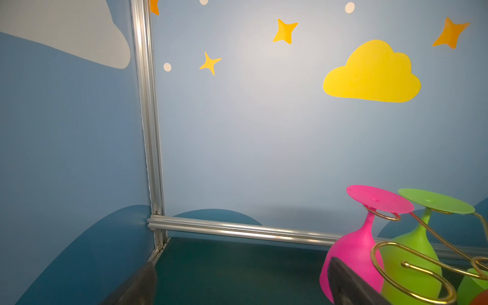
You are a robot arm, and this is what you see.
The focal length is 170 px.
Am I, at my fingertips, closer than 47 centimetres to the gold hook near (371, 210)? Return a boolean.

True

